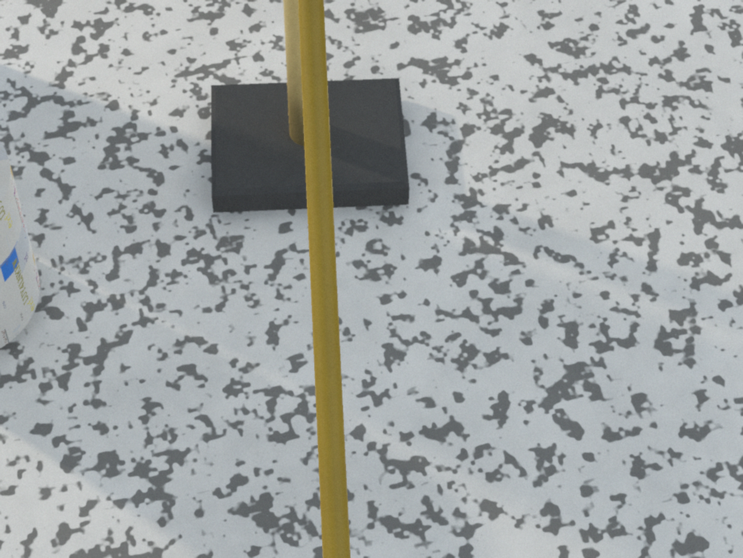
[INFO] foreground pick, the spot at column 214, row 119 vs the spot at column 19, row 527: spot at column 19, row 527
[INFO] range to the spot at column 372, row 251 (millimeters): 694
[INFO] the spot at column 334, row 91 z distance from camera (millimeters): 726
